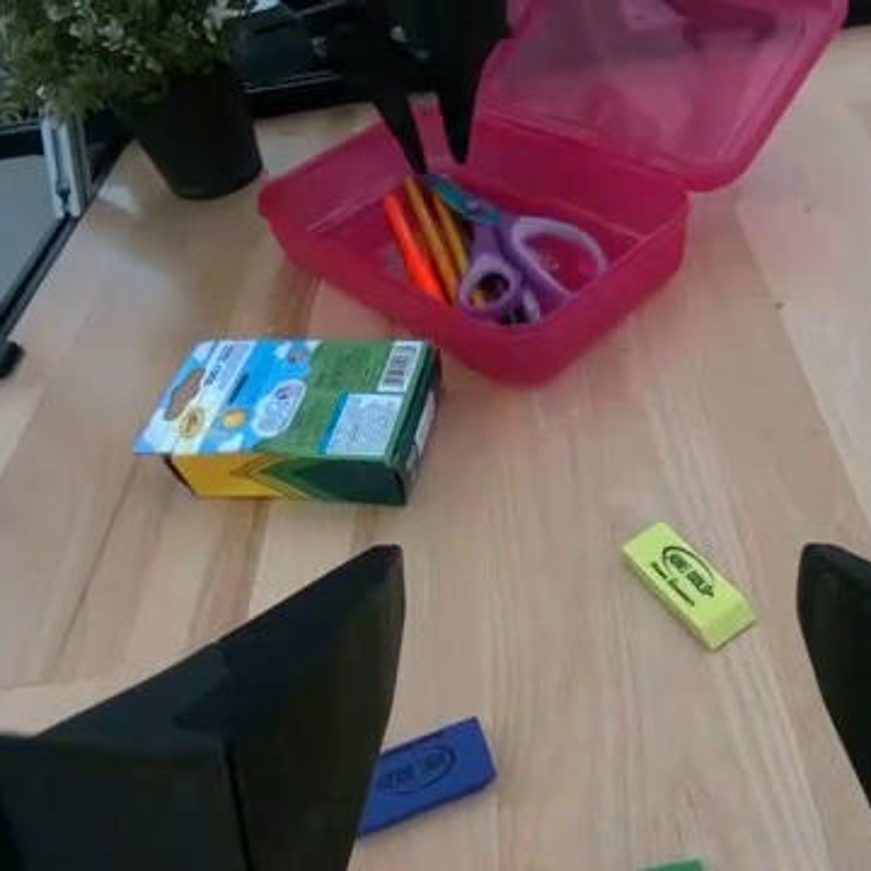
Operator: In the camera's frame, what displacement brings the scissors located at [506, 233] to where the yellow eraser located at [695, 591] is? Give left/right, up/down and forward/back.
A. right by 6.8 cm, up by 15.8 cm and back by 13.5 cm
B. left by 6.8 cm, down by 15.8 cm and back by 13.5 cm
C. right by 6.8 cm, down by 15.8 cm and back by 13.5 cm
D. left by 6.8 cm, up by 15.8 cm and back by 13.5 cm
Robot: C. right by 6.8 cm, down by 15.8 cm and back by 13.5 cm
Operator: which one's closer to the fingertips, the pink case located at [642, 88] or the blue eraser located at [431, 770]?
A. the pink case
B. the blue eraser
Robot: B. the blue eraser
